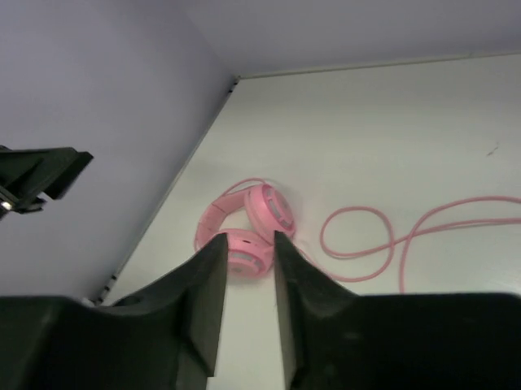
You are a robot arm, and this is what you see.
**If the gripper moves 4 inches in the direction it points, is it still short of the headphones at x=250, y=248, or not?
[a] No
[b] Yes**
[b]

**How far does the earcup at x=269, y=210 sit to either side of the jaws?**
0.7 inches to the right

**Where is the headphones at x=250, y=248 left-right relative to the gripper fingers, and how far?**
0.4 inches to the left

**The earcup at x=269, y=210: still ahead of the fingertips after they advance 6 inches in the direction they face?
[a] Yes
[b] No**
[a]

